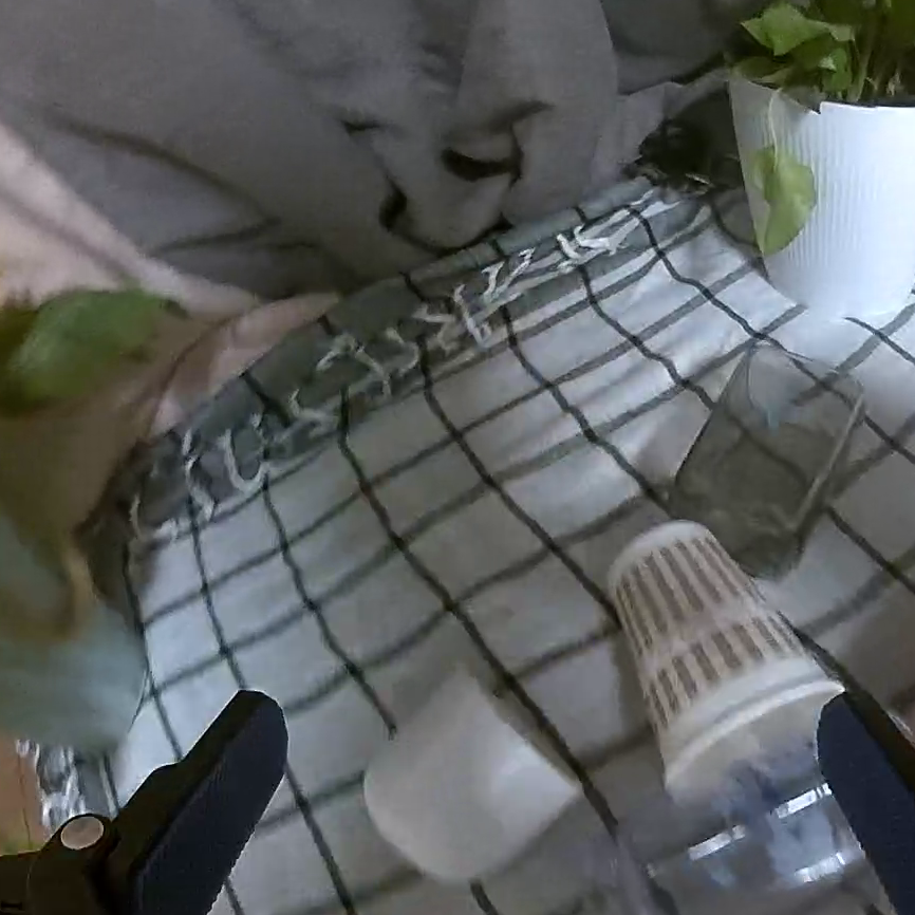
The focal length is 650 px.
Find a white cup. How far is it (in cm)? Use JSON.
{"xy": [465, 788], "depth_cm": 20.7}
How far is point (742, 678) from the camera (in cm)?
20.1
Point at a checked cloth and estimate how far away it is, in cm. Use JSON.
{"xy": [454, 471], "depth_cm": 36.5}
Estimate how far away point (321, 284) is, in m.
0.413
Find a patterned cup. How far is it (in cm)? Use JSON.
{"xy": [708, 651], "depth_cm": 21.4}
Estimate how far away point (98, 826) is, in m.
0.062
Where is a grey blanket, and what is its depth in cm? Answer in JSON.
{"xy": [190, 6], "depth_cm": 19.2}
